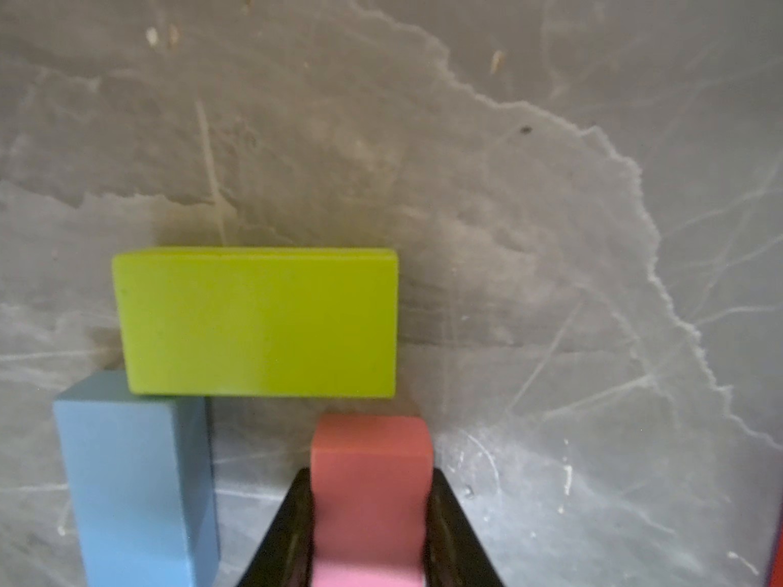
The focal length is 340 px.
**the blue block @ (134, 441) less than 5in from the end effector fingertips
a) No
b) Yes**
b

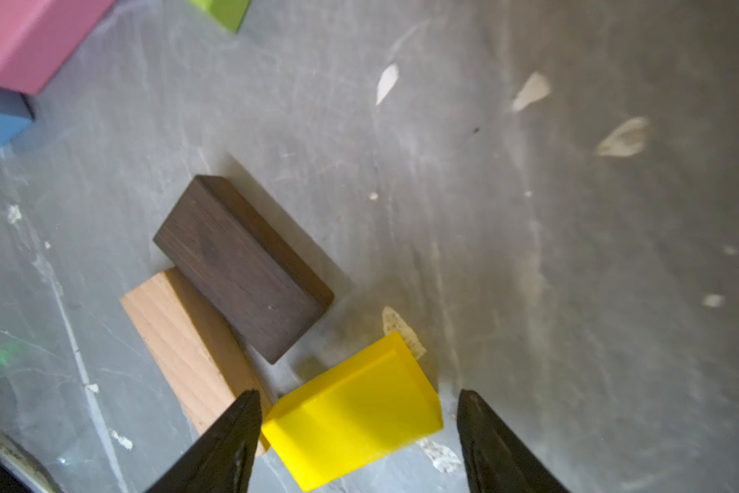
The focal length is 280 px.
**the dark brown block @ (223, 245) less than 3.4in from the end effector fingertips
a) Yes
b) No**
a

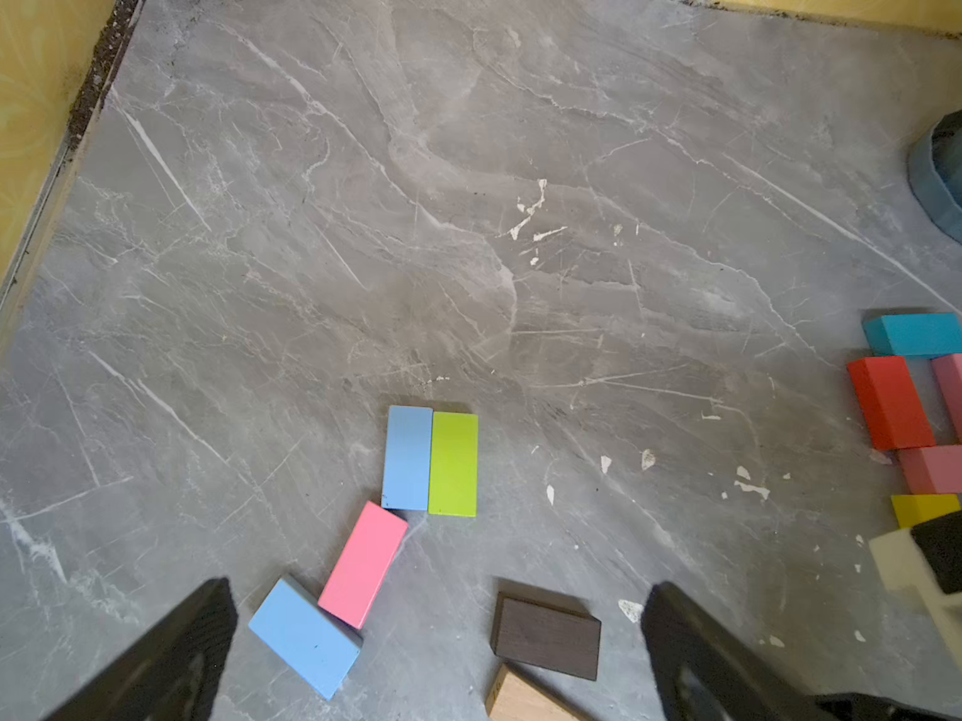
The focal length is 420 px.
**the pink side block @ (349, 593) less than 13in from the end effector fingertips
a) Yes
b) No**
a

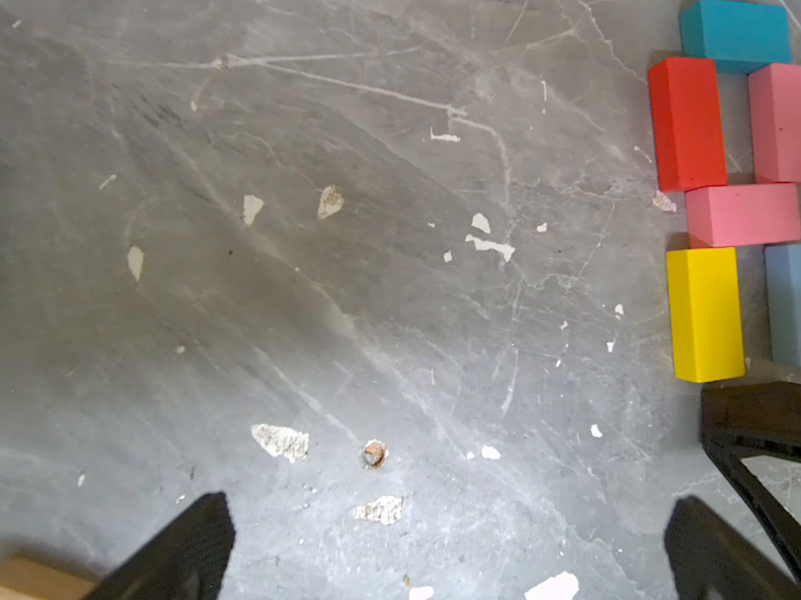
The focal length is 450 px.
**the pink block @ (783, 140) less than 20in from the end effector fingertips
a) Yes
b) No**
a

